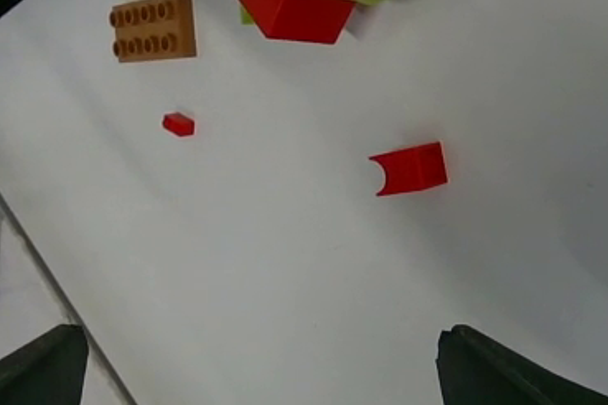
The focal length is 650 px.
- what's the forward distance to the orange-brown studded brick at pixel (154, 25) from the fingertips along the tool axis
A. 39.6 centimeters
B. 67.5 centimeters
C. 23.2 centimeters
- C
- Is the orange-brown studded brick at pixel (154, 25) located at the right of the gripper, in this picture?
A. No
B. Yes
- A
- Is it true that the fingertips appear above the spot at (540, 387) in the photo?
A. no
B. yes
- B
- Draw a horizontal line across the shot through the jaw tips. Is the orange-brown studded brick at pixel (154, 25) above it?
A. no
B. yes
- B
